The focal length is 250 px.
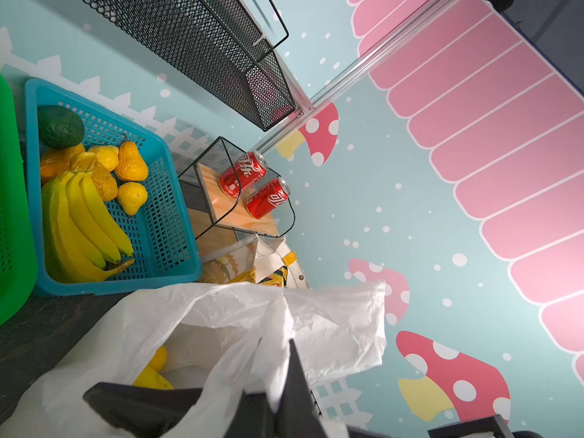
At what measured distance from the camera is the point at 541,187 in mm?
612

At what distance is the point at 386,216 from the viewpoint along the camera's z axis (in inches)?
28.91

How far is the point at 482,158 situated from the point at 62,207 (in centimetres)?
88.6

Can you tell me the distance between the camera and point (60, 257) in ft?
1.049

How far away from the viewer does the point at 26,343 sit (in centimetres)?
30.0

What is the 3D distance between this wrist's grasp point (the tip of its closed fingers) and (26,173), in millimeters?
417

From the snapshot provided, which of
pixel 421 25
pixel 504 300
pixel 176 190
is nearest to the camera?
pixel 176 190

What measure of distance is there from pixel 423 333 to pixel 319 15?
31.17 inches

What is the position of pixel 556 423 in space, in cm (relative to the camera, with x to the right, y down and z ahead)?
(57.9, 42.3, 59.5)

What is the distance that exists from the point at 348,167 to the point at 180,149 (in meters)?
0.514

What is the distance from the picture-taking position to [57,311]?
34.1cm

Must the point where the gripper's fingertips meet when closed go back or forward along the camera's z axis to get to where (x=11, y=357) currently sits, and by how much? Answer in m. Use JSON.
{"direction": "forward", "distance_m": 0.189}

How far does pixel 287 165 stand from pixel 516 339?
73.8 cm

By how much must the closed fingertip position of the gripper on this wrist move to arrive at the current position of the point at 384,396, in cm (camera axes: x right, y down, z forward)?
(26.2, 41.7, 62.5)

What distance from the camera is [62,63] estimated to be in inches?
14.81

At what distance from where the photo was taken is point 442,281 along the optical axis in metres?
0.678

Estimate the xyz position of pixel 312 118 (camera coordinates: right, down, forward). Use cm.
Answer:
(6.6, -32.2, 83.2)

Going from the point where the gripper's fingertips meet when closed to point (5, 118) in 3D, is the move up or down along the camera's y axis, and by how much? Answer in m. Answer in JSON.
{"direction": "up", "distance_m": 0.174}

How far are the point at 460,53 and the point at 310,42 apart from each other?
414 mm

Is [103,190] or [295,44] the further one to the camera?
[295,44]

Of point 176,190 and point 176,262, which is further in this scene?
point 176,190

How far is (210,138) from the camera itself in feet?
2.357

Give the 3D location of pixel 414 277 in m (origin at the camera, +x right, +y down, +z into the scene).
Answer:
(0.333, 0.150, 0.702)

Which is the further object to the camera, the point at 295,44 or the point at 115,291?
the point at 295,44

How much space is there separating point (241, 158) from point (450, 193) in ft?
1.814

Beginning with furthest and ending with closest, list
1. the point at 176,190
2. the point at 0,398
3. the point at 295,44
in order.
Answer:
the point at 295,44, the point at 176,190, the point at 0,398

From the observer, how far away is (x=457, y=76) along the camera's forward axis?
683 millimetres
